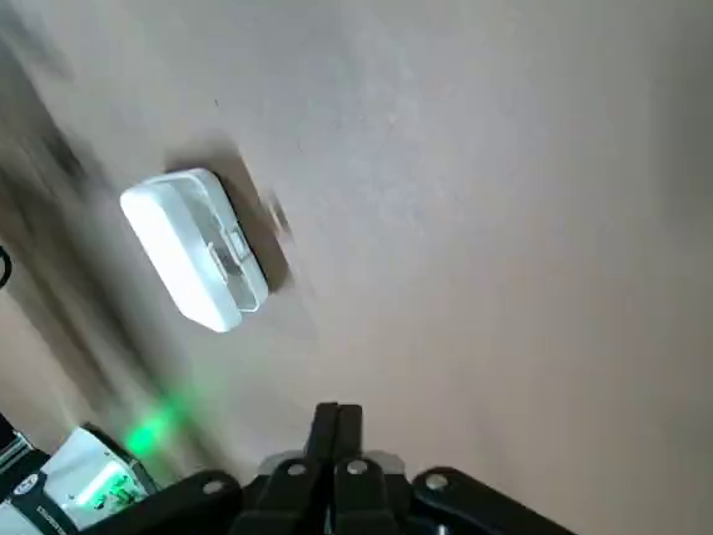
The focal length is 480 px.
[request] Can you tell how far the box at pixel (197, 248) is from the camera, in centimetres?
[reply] Somewhere near 31.6 centimetres.
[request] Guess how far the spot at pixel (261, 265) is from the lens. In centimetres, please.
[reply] It's 35.4 centimetres away.
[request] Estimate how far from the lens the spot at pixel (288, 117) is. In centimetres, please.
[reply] I'd estimate 26.7 centimetres.
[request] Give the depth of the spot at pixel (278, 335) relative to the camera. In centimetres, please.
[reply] 39.3 centimetres.
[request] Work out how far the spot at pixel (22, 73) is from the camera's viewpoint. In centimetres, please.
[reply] That's 37.5 centimetres.
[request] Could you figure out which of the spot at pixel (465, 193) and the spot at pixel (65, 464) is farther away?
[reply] That would be the spot at pixel (65, 464).
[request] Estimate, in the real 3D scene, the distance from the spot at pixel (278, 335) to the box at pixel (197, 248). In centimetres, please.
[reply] Roughly 11.0 centimetres in a straight line.
